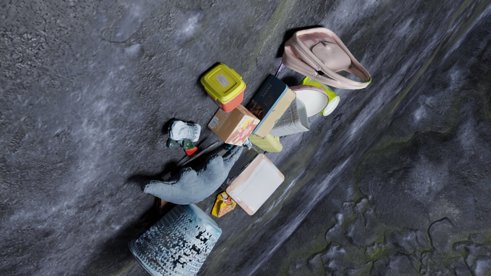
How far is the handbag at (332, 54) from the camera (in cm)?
95.6
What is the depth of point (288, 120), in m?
1.023
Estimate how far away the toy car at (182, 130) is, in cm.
85.3
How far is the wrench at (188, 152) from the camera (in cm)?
98.3
